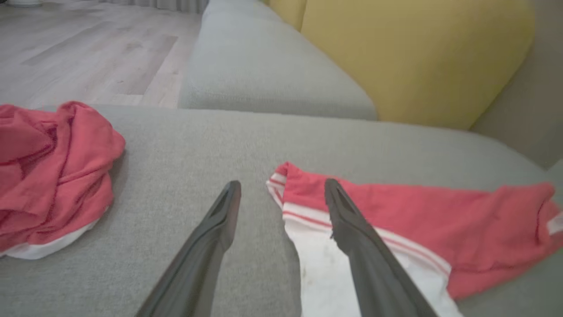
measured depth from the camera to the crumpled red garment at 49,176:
16.3 centimetres
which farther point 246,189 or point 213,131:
point 213,131
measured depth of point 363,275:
6.8 centimetres
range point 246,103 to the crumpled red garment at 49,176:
40.6 centimetres
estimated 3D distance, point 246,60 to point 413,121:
51.6 centimetres
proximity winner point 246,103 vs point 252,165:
point 252,165
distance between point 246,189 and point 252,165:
4.1 centimetres
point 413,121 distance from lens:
62.2 centimetres
